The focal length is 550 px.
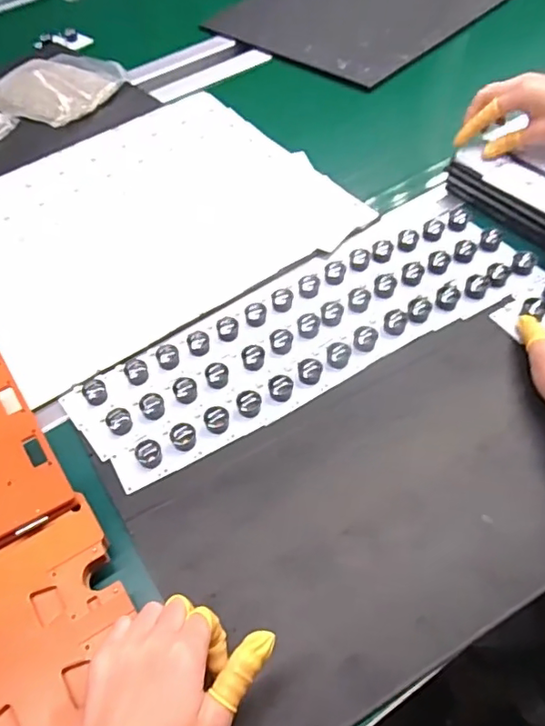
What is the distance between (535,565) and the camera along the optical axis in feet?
1.366

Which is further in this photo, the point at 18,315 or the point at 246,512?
the point at 18,315

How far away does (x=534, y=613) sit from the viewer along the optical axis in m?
0.829

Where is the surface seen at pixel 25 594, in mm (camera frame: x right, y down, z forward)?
(-179, 168, 362)

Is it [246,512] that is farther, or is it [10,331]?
[10,331]

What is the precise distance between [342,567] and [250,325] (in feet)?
0.842

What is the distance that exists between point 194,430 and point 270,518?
0.333 feet

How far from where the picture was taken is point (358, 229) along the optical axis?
0.659m

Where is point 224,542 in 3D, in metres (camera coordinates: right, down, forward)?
(-0.040, 0.147, 0.426)

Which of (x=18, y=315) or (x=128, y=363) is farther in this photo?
(x=18, y=315)

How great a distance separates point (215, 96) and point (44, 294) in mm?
404

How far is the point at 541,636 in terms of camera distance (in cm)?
82.3

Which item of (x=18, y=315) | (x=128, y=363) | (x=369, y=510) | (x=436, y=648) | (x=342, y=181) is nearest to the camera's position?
(x=436, y=648)

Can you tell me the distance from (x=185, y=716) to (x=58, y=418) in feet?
0.970

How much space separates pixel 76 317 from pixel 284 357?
24.9 centimetres

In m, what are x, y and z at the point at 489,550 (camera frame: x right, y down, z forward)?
(0.164, 0.145, 0.425)

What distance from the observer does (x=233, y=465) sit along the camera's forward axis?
0.468 metres

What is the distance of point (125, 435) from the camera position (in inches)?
18.79

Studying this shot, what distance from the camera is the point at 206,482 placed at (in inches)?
18.01

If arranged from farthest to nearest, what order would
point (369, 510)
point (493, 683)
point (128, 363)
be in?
point (493, 683) > point (128, 363) > point (369, 510)

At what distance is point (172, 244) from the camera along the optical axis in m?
0.676

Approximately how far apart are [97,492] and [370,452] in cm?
23.6

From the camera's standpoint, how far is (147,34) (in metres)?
1.297
